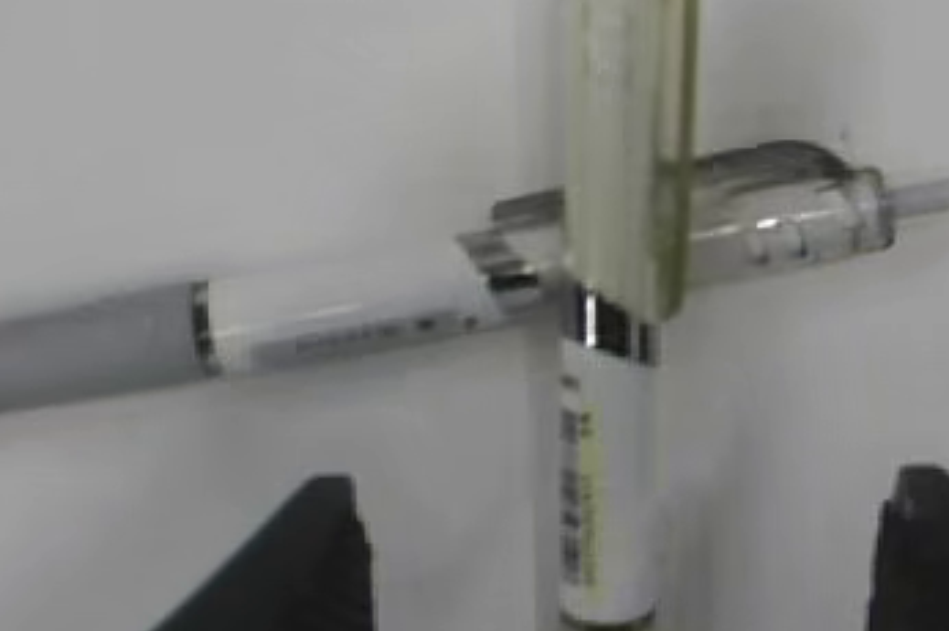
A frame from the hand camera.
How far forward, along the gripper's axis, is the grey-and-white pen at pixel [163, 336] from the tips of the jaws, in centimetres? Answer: 4.1 centimetres
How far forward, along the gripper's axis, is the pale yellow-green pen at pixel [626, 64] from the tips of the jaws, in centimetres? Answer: 4.3 centimetres
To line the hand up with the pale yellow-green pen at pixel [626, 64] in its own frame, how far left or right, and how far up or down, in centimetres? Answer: 0.2 centimetres right and 2.8 centimetres up
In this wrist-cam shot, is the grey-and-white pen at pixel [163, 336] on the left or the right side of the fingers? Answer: Left
